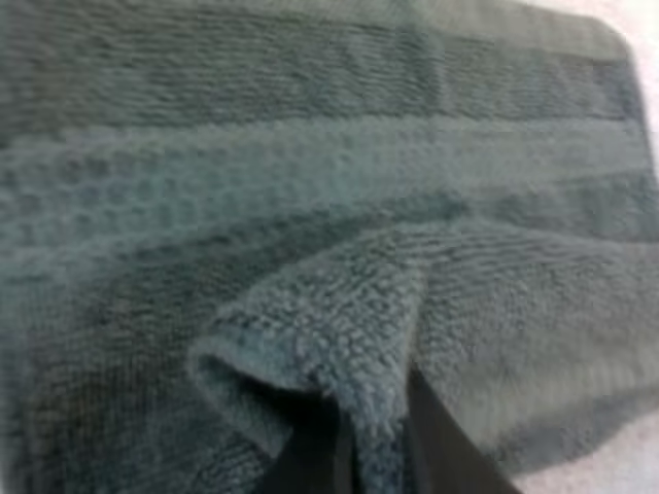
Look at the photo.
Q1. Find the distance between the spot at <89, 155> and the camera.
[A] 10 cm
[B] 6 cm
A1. A

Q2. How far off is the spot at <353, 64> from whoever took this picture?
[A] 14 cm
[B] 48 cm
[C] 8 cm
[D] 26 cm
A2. A

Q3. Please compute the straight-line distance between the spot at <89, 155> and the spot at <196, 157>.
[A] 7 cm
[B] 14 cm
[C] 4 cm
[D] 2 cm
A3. D

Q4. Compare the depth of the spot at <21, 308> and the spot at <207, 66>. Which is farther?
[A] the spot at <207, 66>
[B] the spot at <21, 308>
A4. A

